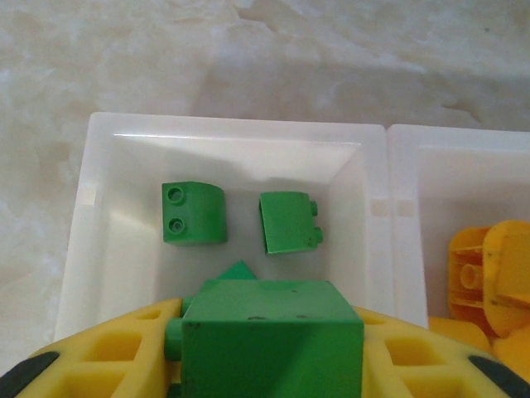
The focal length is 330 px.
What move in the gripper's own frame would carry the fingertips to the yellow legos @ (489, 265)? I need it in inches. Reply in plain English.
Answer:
The fingertips will meet the yellow legos @ (489, 265) after a gripper-frame move of 4.6 inches to the right, 1.2 inches down and 2.6 inches forward.
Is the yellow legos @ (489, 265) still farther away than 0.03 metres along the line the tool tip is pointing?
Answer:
Yes.
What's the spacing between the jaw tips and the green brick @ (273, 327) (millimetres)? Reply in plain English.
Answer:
Measured from the fingertips, the green brick @ (273, 327) is 35 millimetres away.
